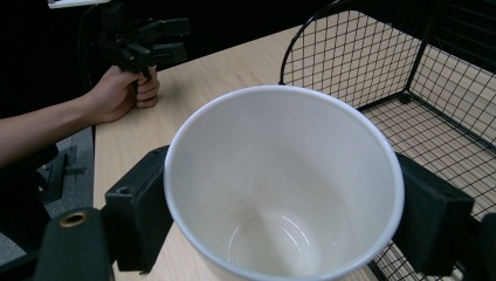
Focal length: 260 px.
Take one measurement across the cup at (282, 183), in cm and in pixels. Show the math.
Actual size ≈ 6.5 cm
Endpoints: (165, 183), (403, 183)
Size in pixels = 403 - 165 = 238 px
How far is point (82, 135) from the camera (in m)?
1.459
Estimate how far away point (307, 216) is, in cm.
11.8
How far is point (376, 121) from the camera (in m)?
0.353
